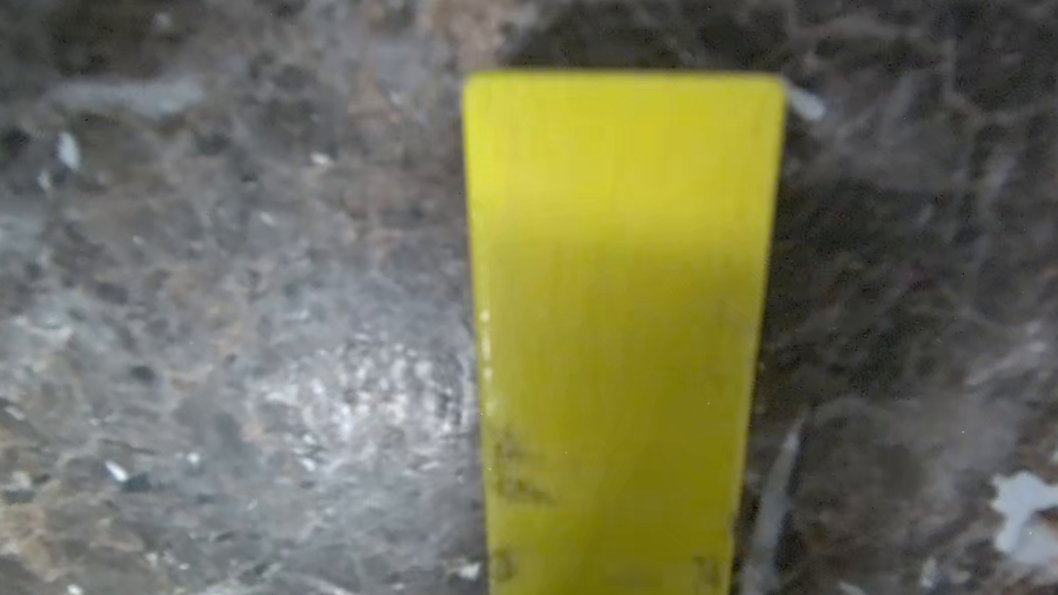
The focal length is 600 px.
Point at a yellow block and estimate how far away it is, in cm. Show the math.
Pixel: (620, 345)
Opposite edges: (482, 439), (744, 439)
Size in pixels = 744 - 482 = 262 px
Actual size ≈ 2.8 cm
Depth = focal length · actual size / size in pixels = 600 · 2.8 / 262 = 6.4 cm
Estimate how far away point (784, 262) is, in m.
0.071
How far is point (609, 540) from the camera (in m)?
0.069
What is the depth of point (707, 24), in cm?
6.3
